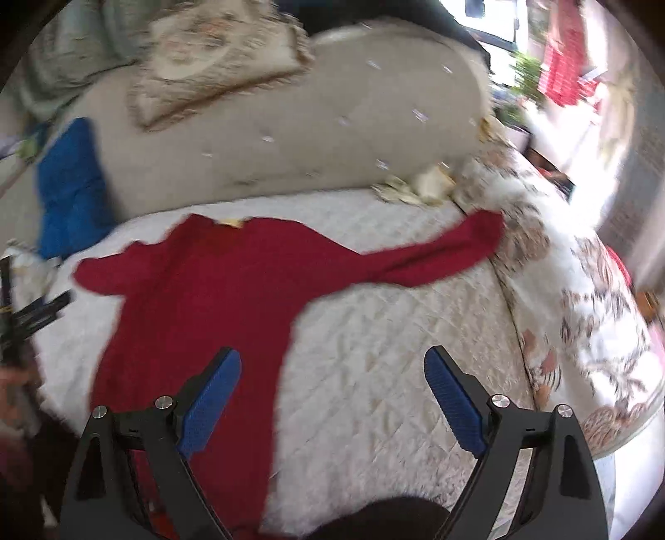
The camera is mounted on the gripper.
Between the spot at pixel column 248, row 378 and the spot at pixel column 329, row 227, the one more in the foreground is the spot at pixel column 248, row 378.
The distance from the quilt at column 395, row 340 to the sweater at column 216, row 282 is 29.5 centimetres.
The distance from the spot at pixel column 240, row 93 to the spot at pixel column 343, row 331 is 55.8 centimetres.
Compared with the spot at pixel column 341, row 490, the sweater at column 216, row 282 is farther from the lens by 18.8 centimetres.
